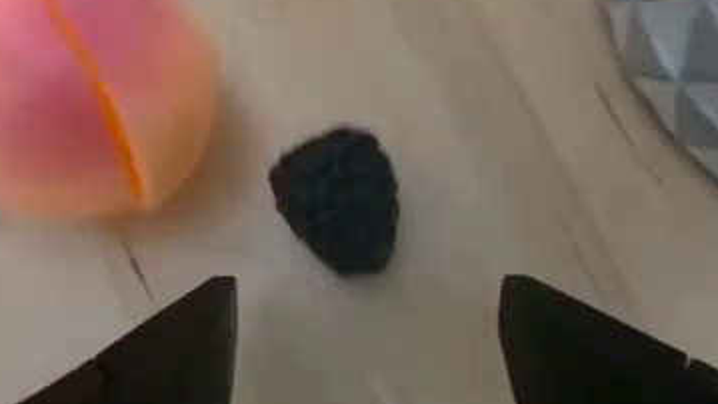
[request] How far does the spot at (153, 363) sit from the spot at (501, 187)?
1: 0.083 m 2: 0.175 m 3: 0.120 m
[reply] 1
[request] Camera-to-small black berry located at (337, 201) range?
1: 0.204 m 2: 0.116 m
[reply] 2
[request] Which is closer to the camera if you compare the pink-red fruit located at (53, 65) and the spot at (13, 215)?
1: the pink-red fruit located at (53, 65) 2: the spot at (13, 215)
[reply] 1
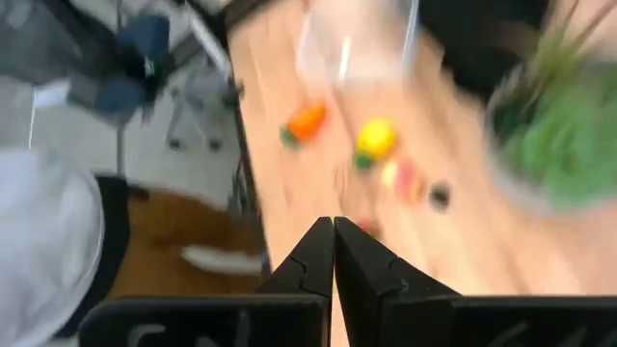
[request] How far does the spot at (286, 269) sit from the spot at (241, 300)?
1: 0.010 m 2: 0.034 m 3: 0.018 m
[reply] 2
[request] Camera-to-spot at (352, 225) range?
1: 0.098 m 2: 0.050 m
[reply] 1
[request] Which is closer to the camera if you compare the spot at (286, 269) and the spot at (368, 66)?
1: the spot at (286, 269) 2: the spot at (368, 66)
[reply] 1
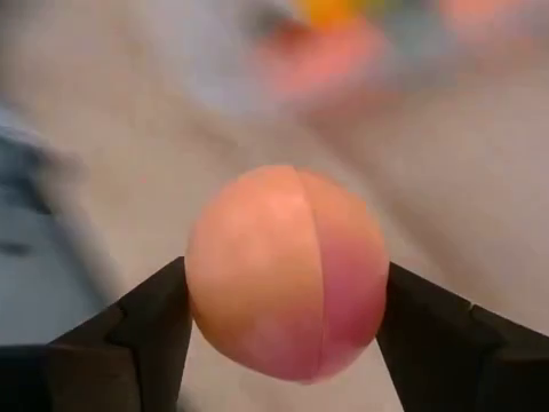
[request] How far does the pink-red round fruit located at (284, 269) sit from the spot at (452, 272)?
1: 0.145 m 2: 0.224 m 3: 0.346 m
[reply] 1
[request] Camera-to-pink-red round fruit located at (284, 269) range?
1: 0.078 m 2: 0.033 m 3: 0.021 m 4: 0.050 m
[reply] 1
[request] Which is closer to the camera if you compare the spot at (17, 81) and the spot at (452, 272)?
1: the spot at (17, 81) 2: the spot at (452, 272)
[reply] 2
